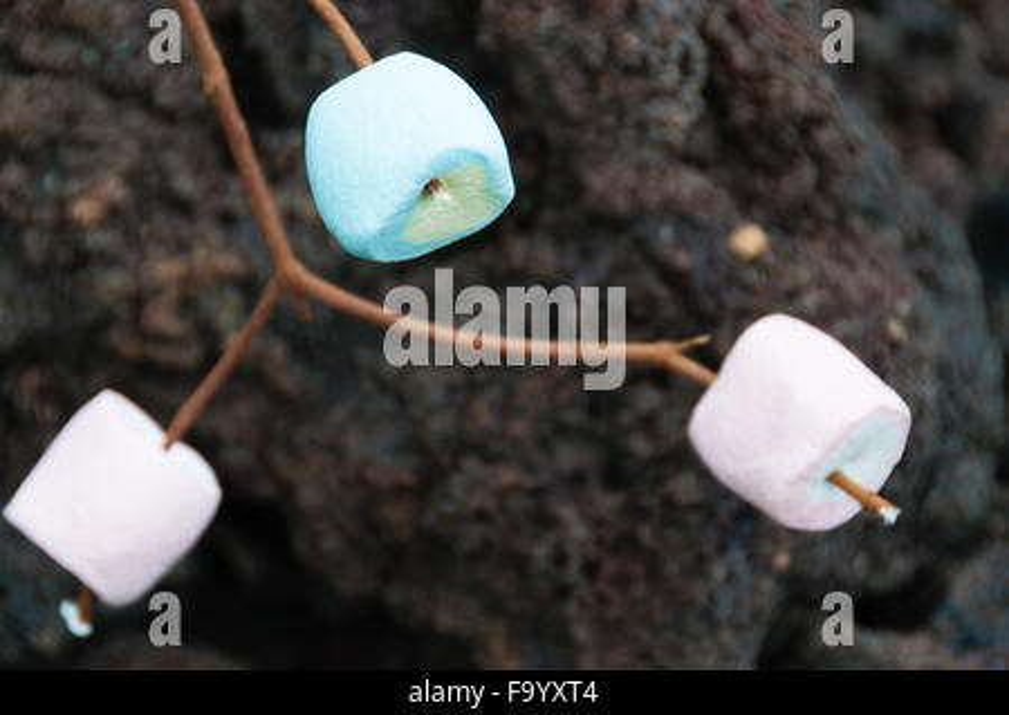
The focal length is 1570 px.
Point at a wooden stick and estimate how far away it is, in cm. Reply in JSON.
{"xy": [866, 498], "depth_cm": 20.4}
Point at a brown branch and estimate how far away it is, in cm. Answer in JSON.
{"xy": [223, 364], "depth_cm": 22.1}
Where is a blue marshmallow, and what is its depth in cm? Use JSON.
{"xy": [404, 160], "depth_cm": 19.4}
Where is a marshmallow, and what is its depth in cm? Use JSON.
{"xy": [799, 424], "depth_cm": 20.4}
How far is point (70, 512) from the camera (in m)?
0.213
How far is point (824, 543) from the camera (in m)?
0.254
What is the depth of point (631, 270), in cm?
24.1
